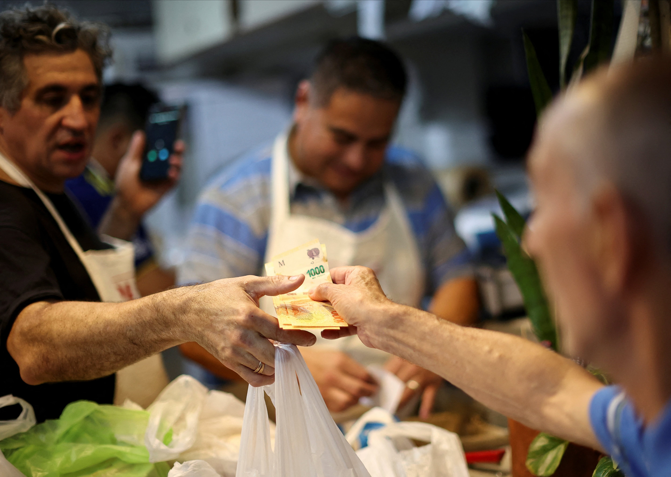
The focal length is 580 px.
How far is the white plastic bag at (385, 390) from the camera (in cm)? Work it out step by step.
Opposite edges: (368, 371), (404, 383)
True size: about 9.1 cm
Apparent size = sqrt((404 - 368)^2 + (383 - 371)^2) = 38 px
Distance from the camera = focal length * true size / apparent size = 580 * 9.1 / 38 = 138.9 cm
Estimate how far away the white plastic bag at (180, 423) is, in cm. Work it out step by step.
Opposite edges: (184, 375), (161, 461)
True size: about 14.4 cm
Apparent size = sqrt((184 - 161)^2 + (461 - 375)^2) = 89 px
Distance from the camera = focal length * true size / apparent size = 580 * 14.4 / 89 = 93.8 cm
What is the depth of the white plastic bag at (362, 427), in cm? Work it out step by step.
Opposite edges: (348, 442), (389, 411)
True size: about 9.8 cm
Apparent size = sqrt((389 - 348)^2 + (442 - 411)^2) = 51 px
Distance from the camera = focal length * true size / apparent size = 580 * 9.8 / 51 = 111.5 cm
